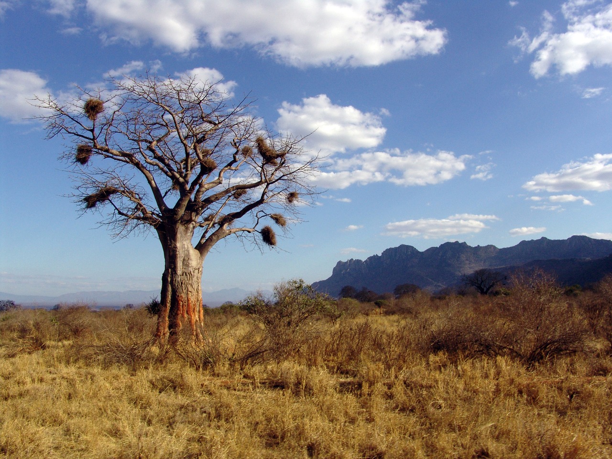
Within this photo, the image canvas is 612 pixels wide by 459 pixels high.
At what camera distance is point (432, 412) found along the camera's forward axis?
4.80 m

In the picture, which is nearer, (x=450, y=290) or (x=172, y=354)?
(x=172, y=354)

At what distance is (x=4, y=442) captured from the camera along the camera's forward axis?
13.1ft

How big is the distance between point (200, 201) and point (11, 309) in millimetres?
18860

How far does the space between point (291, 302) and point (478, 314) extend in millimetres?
4572

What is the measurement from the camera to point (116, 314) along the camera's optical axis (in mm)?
18891

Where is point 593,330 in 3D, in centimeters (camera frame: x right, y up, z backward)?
(615, -215, -854)

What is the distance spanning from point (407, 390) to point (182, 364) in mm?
4092

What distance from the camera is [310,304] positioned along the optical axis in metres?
9.94

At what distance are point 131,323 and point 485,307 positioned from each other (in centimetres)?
1007

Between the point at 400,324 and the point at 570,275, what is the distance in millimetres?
52257

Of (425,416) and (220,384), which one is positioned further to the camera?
(220,384)

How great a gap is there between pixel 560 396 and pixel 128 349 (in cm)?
701

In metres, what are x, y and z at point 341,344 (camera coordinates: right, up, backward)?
(0.74, -2.38, -8.27)

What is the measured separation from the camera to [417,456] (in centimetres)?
379

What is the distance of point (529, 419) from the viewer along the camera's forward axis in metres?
4.55

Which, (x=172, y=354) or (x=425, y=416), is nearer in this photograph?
(x=425, y=416)

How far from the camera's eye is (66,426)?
15.0 feet

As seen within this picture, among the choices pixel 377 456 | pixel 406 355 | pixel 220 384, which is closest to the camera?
pixel 377 456

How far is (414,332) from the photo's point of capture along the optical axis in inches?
332

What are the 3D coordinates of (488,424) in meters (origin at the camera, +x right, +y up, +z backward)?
(1.98, -2.11, -4.33)

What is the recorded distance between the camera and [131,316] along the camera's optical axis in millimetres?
11586

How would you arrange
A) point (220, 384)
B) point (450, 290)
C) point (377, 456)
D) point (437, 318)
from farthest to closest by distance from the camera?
point (450, 290)
point (437, 318)
point (220, 384)
point (377, 456)
